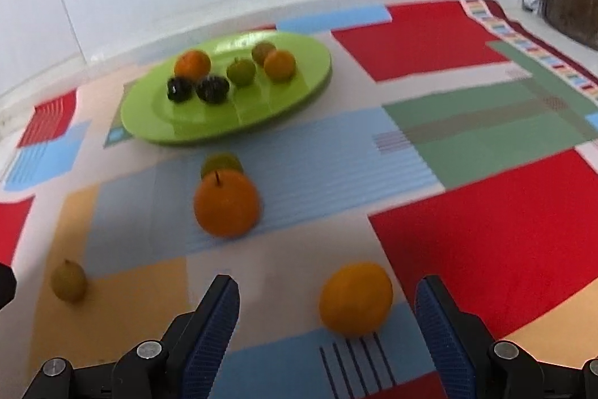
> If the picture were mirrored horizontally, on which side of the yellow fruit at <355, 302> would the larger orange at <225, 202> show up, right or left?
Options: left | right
right
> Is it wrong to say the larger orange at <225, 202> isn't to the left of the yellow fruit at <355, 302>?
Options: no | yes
yes
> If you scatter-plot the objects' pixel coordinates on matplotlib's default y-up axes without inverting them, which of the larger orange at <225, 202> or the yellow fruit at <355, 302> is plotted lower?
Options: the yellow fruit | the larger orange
the larger orange
